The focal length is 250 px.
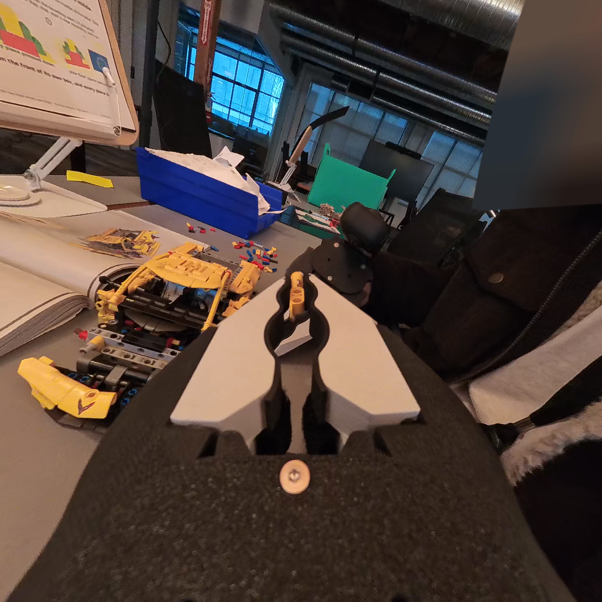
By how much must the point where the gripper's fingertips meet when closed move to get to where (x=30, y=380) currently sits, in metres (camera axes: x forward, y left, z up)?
(0.001, 0.165, -0.063)

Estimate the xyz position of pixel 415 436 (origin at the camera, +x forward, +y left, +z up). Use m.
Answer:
(0.060, -0.028, -0.033)

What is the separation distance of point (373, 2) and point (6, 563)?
5958 millimetres

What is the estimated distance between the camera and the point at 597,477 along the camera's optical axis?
6.61 inches

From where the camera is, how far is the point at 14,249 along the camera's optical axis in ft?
0.825

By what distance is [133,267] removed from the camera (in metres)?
0.289

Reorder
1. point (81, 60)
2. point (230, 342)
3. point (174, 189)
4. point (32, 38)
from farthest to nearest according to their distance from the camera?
1. point (174, 189)
2. point (81, 60)
3. point (32, 38)
4. point (230, 342)

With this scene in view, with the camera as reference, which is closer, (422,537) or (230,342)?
(422,537)

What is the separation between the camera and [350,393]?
7.0cm

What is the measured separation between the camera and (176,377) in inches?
2.95

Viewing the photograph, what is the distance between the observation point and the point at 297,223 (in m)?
0.910

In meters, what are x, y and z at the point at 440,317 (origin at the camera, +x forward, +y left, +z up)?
(0.353, -0.195, -0.023)

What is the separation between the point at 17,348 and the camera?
0.647ft

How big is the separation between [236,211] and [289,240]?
0.185 m

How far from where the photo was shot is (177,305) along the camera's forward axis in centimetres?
24.0

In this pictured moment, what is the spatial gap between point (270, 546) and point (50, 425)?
0.202 metres

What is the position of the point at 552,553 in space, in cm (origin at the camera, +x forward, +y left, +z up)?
(16.5, -16.4, -16.5)

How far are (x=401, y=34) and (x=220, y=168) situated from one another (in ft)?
17.508

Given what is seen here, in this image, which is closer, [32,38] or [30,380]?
[30,380]

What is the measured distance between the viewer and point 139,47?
13.084 ft

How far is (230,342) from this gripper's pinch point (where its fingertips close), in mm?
75

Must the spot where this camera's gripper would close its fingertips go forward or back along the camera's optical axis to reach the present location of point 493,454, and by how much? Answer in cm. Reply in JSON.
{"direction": "back", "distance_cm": 9.5}

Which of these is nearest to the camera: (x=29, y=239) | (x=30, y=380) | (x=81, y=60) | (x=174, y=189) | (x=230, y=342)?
(x=230, y=342)

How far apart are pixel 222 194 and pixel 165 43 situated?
20.096 ft

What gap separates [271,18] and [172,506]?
6.930m

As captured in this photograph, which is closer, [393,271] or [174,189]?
[393,271]

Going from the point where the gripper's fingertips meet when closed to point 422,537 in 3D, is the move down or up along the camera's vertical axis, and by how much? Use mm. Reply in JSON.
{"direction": "down", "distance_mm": 54}
